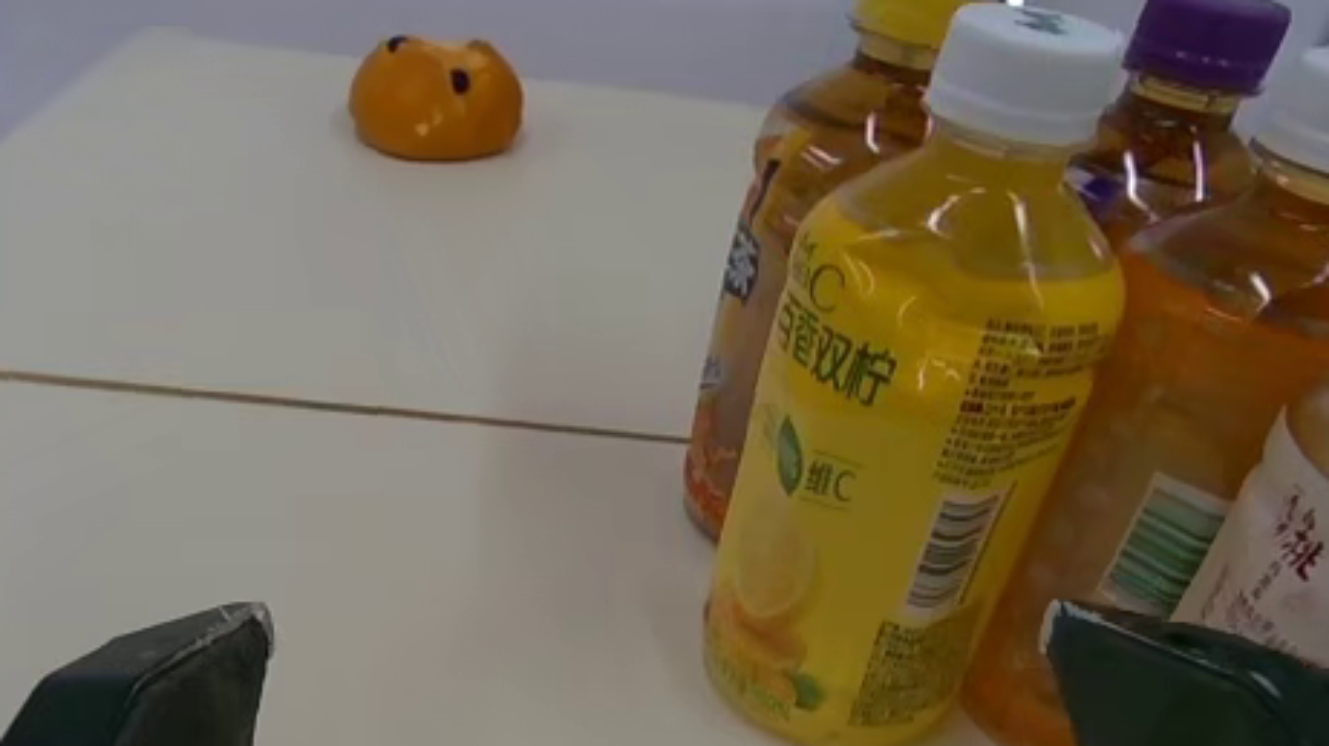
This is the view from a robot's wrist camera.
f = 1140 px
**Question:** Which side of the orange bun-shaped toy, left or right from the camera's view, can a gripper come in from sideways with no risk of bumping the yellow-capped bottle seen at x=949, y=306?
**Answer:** left

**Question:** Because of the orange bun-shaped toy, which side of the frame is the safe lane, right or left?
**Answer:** right

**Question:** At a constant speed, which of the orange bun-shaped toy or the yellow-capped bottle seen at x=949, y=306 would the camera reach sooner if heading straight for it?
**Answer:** the yellow-capped bottle

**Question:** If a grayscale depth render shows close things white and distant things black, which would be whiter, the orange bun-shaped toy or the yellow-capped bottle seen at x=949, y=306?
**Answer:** the yellow-capped bottle

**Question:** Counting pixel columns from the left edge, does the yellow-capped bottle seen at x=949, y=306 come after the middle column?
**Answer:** yes

